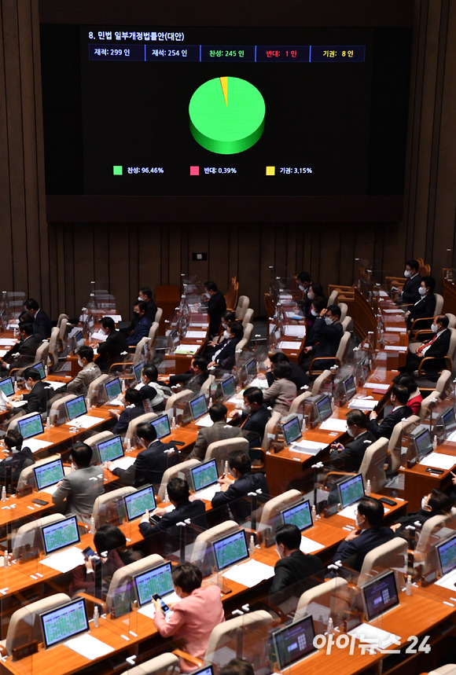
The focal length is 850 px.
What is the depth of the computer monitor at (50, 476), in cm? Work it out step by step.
Edge pixels: (35, 479), (63, 469)
Physical span ≈ 24.6 cm
Span in pixels = sqrt((63 - 35)^2 + (479 - 469)^2) = 30 px
Distance = focal length * physical span / span in pixels = 850 * 24.6 / 30 = 697.0 cm
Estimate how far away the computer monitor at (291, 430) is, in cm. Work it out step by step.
Edge pixels: (290, 416), (296, 441)
Physical span ≈ 23.0 cm
Span in pixels = sqrt((296 - 290)^2 + (441 - 416)^2) = 26 px
Distance = focal length * physical span / span in pixels = 850 * 23.0 / 26 = 751.9 cm
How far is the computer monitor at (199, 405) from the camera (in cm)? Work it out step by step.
Edge pixels: (198, 395), (198, 419)
Physical span ≈ 23.6 cm
Span in pixels = 419 - 395 = 24 px
Distance = focal length * physical span / span in pixels = 850 * 23.6 / 24 = 835.8 cm
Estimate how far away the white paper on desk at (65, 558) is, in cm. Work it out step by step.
Edge pixels: (42, 564), (81, 549)
Physical span ≈ 27.7 cm
Span in pixels = sqrt((81 - 42)^2 + (564 - 549)^2) = 42 px
Distance = focal length * physical span / span in pixels = 850 * 27.7 / 42 = 560.6 cm
